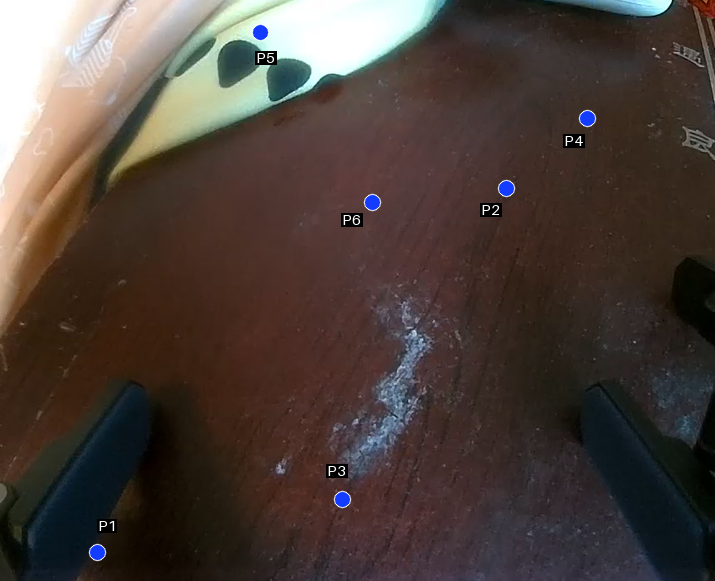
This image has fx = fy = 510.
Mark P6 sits 149 millimeters from the camera.
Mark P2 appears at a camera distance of 150 millimeters.
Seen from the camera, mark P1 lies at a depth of 100 millimeters.
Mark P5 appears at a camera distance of 161 millimeters.
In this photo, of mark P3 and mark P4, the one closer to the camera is mark P3.
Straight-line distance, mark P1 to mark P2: 154 millimeters.
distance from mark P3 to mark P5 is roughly 150 millimeters
